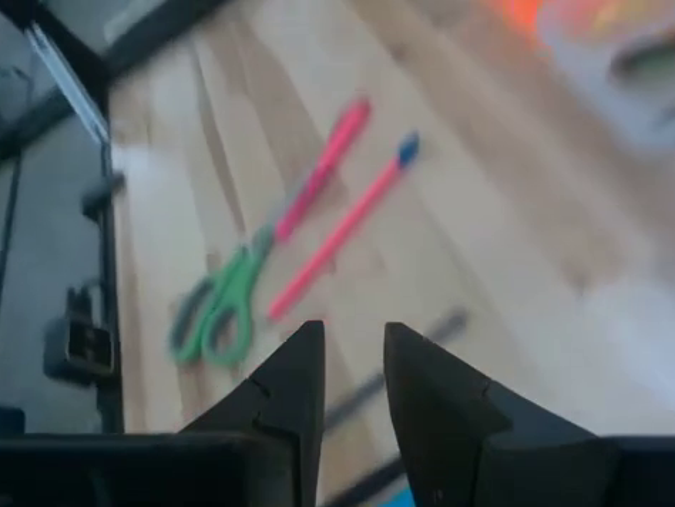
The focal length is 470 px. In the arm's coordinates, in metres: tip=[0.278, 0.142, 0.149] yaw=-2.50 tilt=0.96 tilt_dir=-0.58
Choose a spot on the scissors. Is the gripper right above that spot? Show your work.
Scissors: pixel (215, 306)
Spot straight below the gripper: (474, 444)
Gap right in the picture ≈ -0.173 m
Gap up in the picture ≈ 0.109 m
Picture right, in the arm's axes = (cos(yaw), sin(yaw)) = (cos(-2.50), sin(-2.50)) = (-0.801, -0.598)
Picture up, in the arm's axes = (-sin(yaw), cos(yaw)) = (0.598, -0.801)
Move = gap right * picture right + gap up * picture up = -0.173 * (-0.801, -0.598) + 0.109 * (0.598, -0.801) = (0.204, 0.016) m
Goal = tip + move = (0.278, 0.142) + (0.204, 0.016) = (0.482, 0.158) m
Distance to move = sqrt(0.204^2 + 0.016^2) = 0.205 m
Lined up (within 0.02 m)? 0.205 >= 0.02, so no
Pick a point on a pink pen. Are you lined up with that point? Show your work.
Pink pen: pixel (355, 118)
Spot straight below the gripper: (474, 444)
Gap right in the picture ≈ -0.053 m
Gap up in the picture ≈ 0.258 m
Picture right, in the arm's axes = (cos(yaw), sin(yaw)) = (cos(-2.50), sin(-2.50)) = (-0.801, -0.598)
Picture up, in the arm's axes = (-sin(yaw), cos(yaw)) = (0.598, -0.801)
Move = gap right * picture right + gap up * picture up = -0.053 * (-0.801, -0.598) + 0.258 * (0.598, -0.801) = (0.197, -0.175) m
Goal = tip + move = (0.278, 0.142) + (0.197, -0.175) = (0.475, -0.033) m
Distance to move = sqrt(0.197^2 + (-0.175)^2) = 0.264 m
Lined up (within 0.02 m)? 0.264 >= 0.02, so no
